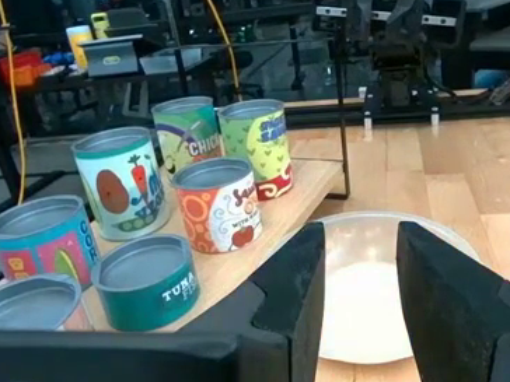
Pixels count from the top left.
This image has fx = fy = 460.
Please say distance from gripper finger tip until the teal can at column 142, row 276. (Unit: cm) 22.7 centimeters.
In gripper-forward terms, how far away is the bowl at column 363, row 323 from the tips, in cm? 16.1 centimeters along the approach axis.
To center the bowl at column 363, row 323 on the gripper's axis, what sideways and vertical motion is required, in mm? You'd move 22 millimeters right and 160 millimeters down.
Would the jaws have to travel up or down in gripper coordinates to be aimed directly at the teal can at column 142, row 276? The gripper should go down.
